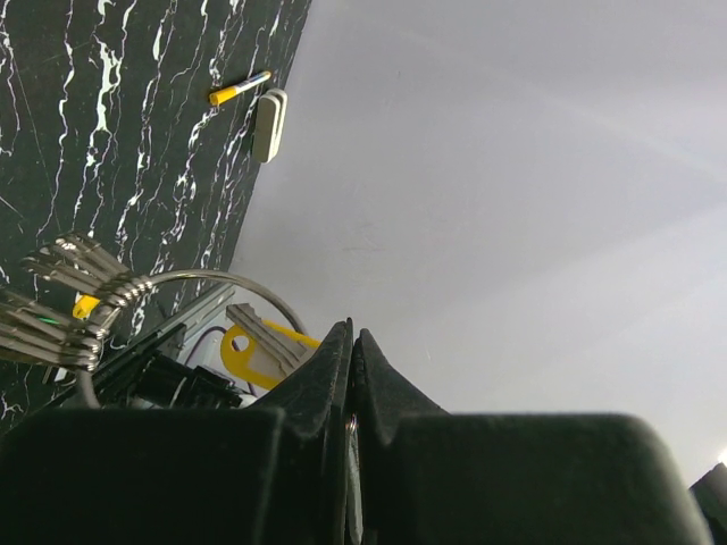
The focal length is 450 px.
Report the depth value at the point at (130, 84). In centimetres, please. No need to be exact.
Approximately 35 cm.
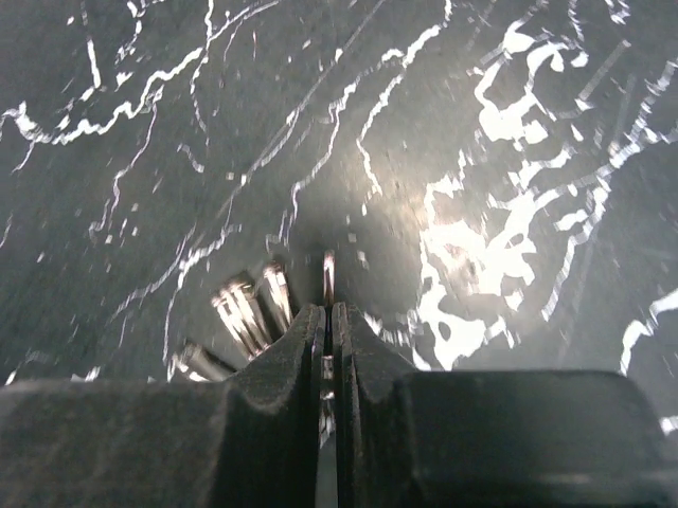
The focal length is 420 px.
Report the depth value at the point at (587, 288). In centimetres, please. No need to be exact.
Approximately 16 cm.
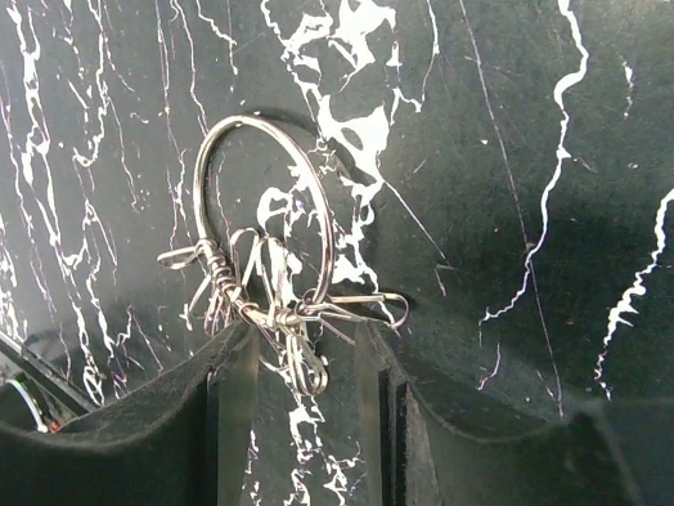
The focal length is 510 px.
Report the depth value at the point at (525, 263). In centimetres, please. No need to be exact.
Approximately 15 cm.
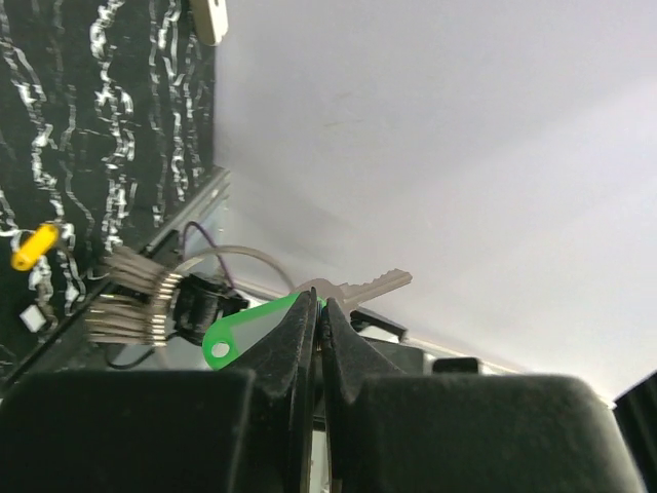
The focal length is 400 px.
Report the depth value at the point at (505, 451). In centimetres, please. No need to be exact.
Approximately 3 cm.
